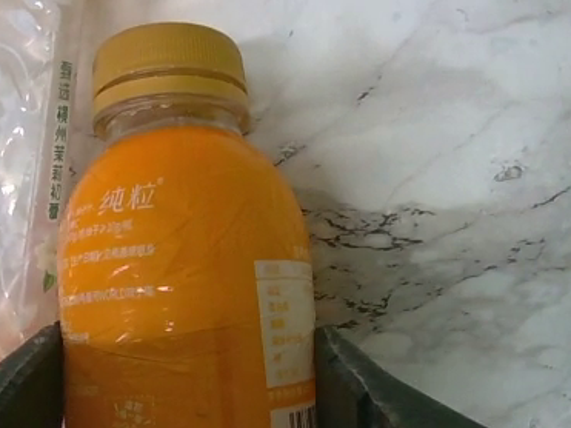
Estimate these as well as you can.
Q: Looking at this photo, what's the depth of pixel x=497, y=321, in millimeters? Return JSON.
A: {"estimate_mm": 162}
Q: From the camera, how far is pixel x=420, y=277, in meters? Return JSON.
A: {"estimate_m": 0.17}
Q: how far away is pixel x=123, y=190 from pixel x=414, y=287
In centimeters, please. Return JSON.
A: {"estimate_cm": 8}
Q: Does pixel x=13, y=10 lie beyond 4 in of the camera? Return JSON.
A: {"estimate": true}
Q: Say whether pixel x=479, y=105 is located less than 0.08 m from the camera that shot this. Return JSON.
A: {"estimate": false}
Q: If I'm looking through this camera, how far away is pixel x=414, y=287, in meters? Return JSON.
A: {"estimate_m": 0.17}
